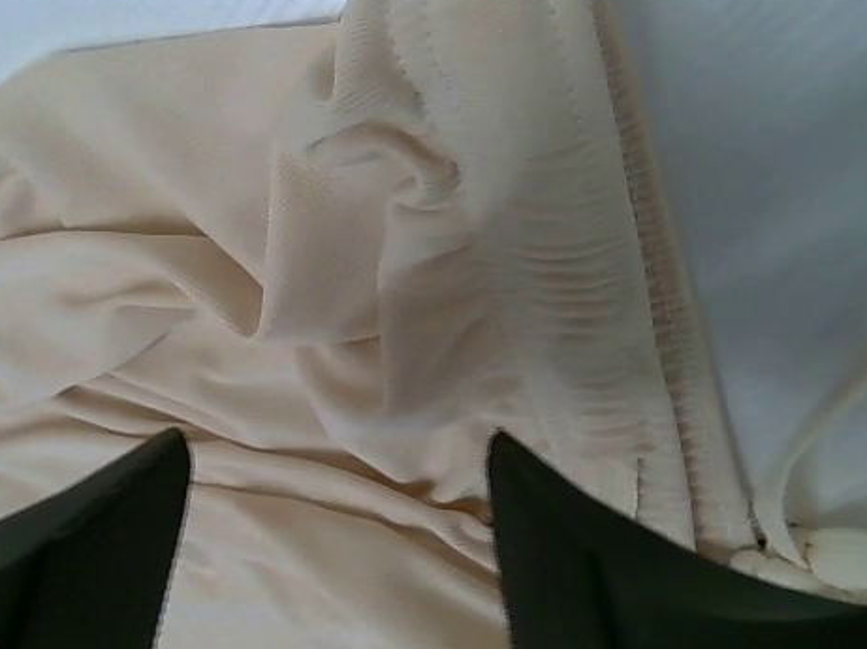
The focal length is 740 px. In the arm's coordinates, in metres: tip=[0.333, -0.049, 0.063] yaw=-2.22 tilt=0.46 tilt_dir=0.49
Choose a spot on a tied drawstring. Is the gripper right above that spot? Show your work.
Tied drawstring: pixel (824, 559)
Going straight down, the gripper lands at: (418, 317)
Error right in the image: about 0.111 m
Error up in the image: about -0.051 m
Image right, in the arm's axes = (cos(yaw), sin(yaw)) = (cos(-2.22), sin(-2.22)) = (-0.605, -0.797)
Image up, in the arm's axes = (-sin(yaw), cos(yaw)) = (0.797, -0.605)
Move = error right * image right + error up * image up = 0.111 * (-0.605, -0.797) + (-0.051) * (0.797, -0.605) = (-0.108, -0.058) m
Goal = tip + move = (0.333, -0.049) + (-0.108, -0.058) = (0.225, -0.107) m
Length of the move = sqrt((-0.108)^2 + (-0.058)^2) = 0.123 m
Lined up (within 0.02 m)? 0.123 >= 0.02, so no
